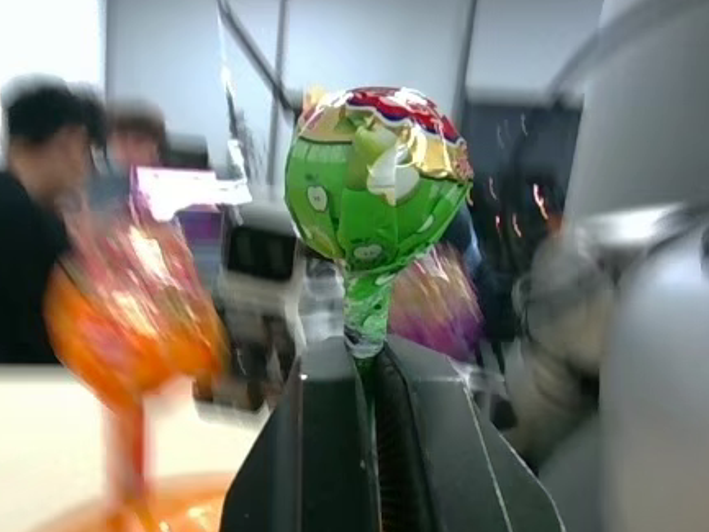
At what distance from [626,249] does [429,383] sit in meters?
0.288

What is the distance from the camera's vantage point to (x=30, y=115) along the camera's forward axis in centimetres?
103.1

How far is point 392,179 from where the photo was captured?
9.1cm

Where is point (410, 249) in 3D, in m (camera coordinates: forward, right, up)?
(0.092, 0.008, 0.002)

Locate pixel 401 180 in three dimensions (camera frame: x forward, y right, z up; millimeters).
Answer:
(91, 6, 12)

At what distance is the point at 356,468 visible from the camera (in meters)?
0.065

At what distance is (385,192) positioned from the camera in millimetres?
91

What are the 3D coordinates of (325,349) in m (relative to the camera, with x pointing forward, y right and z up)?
(0.089, -0.004, -0.012)

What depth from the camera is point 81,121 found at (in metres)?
1.066

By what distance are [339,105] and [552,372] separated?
324 mm

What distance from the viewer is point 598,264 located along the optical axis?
350 millimetres

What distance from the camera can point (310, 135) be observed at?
9.6 centimetres

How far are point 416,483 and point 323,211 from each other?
44 millimetres

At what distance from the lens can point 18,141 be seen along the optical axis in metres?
1.029

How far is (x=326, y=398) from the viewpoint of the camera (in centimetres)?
7.5

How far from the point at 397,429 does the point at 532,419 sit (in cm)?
35.0
